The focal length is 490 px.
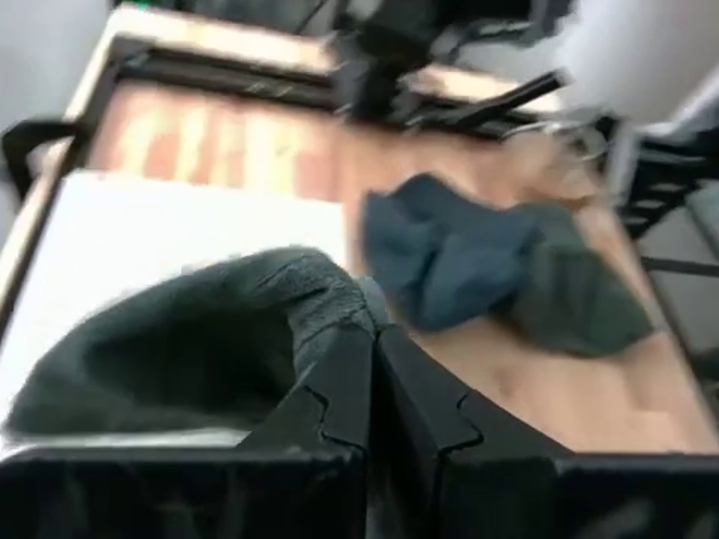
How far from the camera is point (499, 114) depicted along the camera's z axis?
29.84 inches

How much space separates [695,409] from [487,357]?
25.7 cm

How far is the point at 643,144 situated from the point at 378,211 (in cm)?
56.1

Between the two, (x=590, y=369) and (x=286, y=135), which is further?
(x=286, y=135)

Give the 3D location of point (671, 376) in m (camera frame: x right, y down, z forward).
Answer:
(0.370, 0.127, 0.596)

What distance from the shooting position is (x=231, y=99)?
673 millimetres

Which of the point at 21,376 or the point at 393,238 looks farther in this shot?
the point at 393,238

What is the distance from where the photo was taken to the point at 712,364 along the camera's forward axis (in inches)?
23.30

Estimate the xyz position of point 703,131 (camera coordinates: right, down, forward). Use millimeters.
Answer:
(602, -243, 886)

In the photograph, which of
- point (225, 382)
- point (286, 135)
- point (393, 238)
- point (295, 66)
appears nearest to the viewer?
point (225, 382)

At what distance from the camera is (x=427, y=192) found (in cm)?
63.0

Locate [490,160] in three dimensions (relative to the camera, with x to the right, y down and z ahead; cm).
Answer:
(19.7, -16.5, 75.0)

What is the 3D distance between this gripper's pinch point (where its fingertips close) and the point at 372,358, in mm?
21

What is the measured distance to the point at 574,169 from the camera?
0.727 meters

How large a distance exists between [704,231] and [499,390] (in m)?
2.354

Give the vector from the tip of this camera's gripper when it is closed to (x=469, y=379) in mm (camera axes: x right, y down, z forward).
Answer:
(111, 95, 405)

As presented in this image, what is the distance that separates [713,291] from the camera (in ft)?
6.876

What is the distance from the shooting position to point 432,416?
0.221ft

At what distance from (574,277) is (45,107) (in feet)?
6.145

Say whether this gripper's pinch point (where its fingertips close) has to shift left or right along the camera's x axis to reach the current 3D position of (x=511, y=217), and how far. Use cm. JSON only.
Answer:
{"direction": "right", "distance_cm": 17.7}

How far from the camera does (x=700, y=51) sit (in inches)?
20.45

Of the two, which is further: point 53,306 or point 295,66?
point 295,66

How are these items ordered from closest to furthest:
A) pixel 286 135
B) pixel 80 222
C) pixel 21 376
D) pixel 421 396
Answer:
pixel 421 396 → pixel 21 376 → pixel 80 222 → pixel 286 135

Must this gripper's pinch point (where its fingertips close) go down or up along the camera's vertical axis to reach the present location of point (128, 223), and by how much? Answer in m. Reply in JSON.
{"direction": "up", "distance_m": 0.054}

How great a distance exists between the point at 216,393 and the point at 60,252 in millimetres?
249

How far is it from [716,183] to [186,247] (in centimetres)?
96.9

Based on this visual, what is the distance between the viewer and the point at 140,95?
2.058ft
